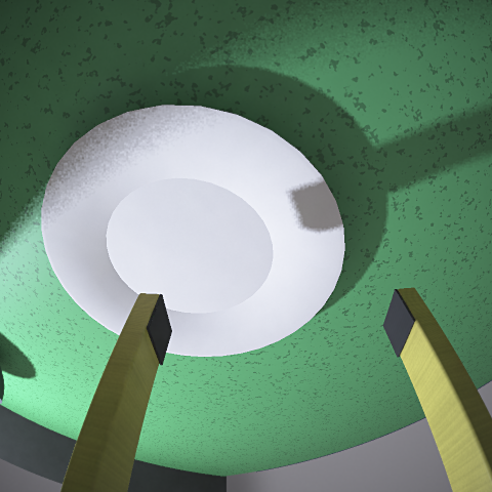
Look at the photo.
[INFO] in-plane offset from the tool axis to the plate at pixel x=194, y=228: Left by 4.6 centimetres and up by 2.0 centimetres.
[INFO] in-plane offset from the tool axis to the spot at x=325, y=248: Right by 2.8 centimetres and up by 0.9 centimetres.
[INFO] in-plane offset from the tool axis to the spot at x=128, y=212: Left by 8.3 centimetres and up by 3.2 centimetres.
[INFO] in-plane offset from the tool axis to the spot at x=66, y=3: Left by 10.1 centimetres and up by 15.0 centimetres.
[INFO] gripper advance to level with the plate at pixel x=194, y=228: 4.9 centimetres.
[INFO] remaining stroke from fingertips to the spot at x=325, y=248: 4.2 centimetres.
